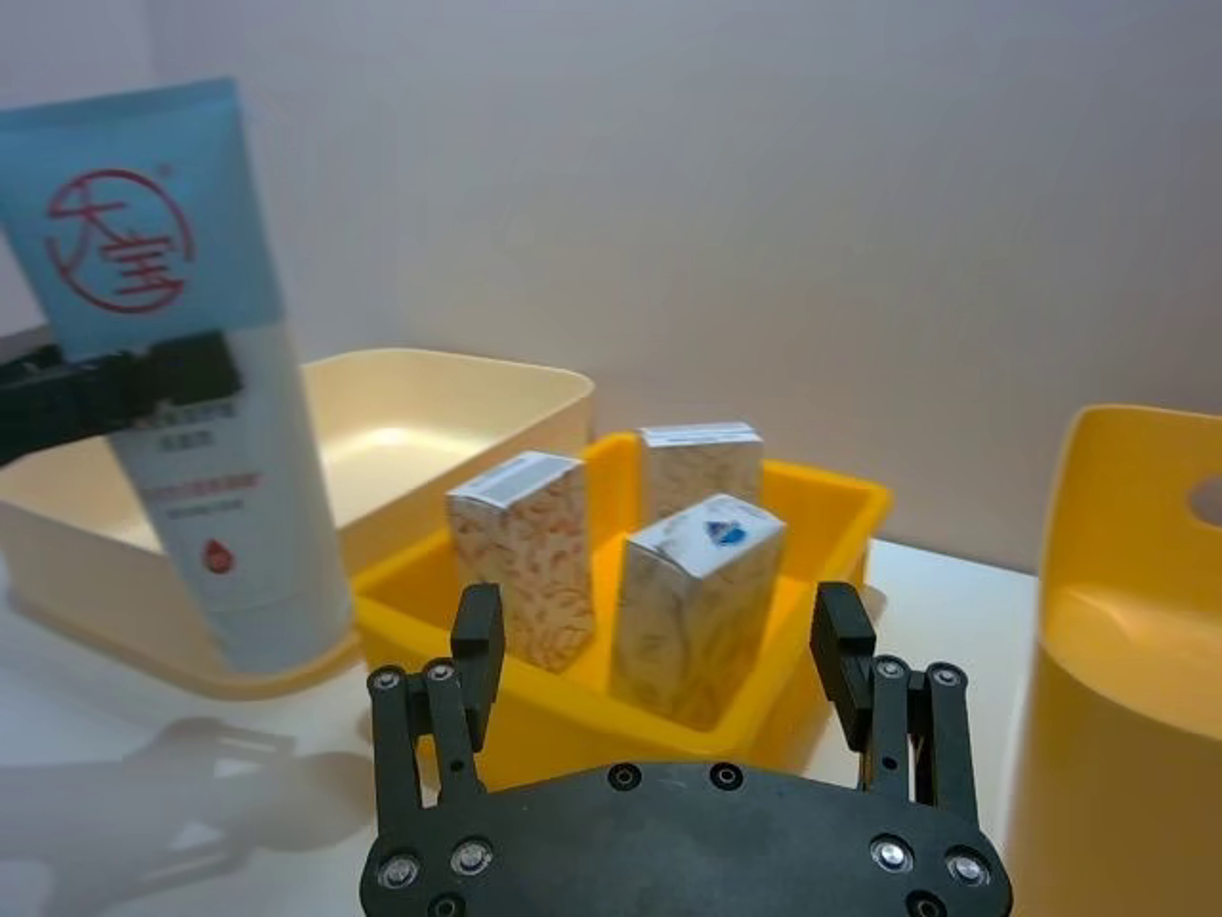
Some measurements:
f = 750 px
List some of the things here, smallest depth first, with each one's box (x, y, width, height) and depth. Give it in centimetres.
1. yellow plastic bin: [1006, 407, 216, 510], 18.9 cm
2. yellow plastic bin: [355, 434, 537, 353], 25.2 cm
3. small patterned box: [611, 495, 174, 235], 26.6 cm
4. small patterned box: [447, 451, 147, 220], 32.2 cm
5. small patterned box: [640, 422, 122, 101], 38.5 cm
6. beige plastic basket: [0, 350, 594, 347], 67.2 cm

